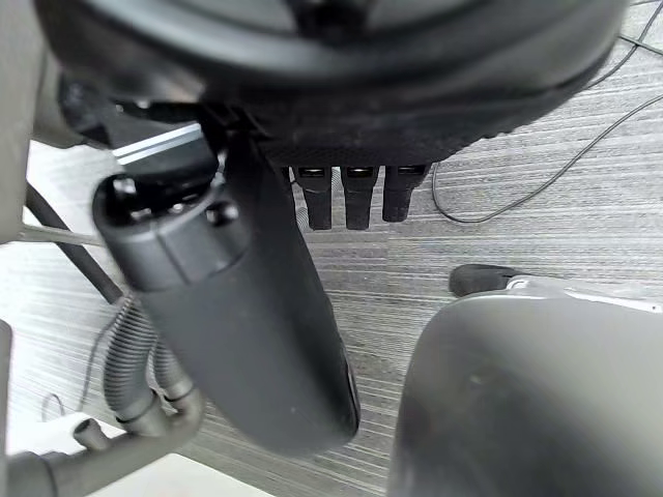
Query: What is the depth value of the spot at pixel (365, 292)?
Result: 64.1 cm
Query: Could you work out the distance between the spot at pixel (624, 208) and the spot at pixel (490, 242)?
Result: 19.5 cm
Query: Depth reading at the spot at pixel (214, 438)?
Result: 76.0 cm
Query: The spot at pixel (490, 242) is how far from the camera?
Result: 55.4 cm
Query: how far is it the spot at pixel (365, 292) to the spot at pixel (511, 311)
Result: 50.6 cm
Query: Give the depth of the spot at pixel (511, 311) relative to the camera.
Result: 13.8 cm
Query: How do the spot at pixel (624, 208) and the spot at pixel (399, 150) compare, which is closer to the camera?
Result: the spot at pixel (399, 150)
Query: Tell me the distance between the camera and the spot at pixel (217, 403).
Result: 6.8 cm
